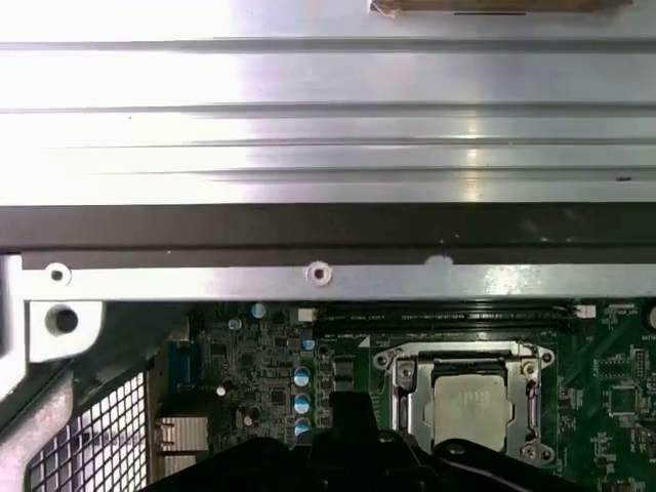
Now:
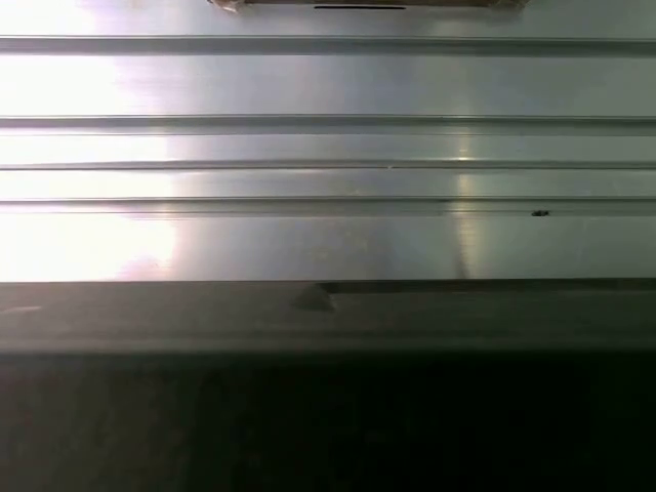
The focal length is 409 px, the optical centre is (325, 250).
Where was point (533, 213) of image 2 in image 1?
[618, 179]
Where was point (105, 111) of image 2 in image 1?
[283, 100]
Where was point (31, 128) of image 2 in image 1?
[223, 115]
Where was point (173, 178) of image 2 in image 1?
[338, 155]
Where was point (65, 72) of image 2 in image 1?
[250, 68]
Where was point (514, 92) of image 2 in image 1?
[612, 81]
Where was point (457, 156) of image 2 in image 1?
[564, 134]
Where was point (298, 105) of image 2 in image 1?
[440, 94]
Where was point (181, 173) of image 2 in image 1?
[344, 151]
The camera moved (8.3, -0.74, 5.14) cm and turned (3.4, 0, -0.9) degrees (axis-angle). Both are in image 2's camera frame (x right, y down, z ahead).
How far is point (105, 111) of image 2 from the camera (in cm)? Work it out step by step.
In image 1: (283, 100)
Lens distortion: small
With the camera's turn undone = (283, 100) rotated by (-3.4, 0, 0.9) degrees = (286, 126)
Disparity in x = 286 - 105 = 181 px
Pixels from centre = 286 - 325 = -39 px
Depth = (focal length * move right - pixels from centre * move ahead) / disparity = (409 * 8.3 - (-39) * 5.14) / 181 = (3394.7 - (-200.46)) / 181 = 3595.16 / 181 = 19.9 cm
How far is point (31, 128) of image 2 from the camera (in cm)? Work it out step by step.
In image 1: (223, 115)
Lens distortion: small
With the camera's turn undone = (223, 115) rotated by (-3.4, 0, 0.9) degrees = (227, 140)
Disparity in x = 227 - 31 = 196 px
Pixels from centre = 227 - 325 = -98 px
Depth = (focal length * move right - pixels from centre * move ahead) / disparity = (409 * 8.3 - (-98) * 5.14) / 196 = (3394.7 - (-503.72)) / 196 = 3898.42 / 196 = 19.9 cm
